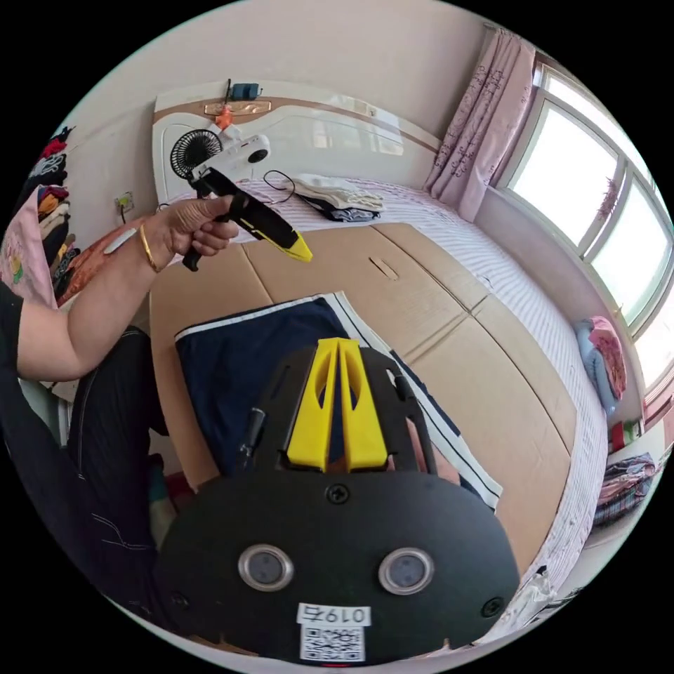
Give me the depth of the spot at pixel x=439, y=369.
714mm.

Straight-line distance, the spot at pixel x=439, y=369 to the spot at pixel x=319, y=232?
1025mm.

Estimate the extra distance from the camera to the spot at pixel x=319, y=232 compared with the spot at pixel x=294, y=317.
456mm.

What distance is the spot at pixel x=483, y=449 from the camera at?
550mm.

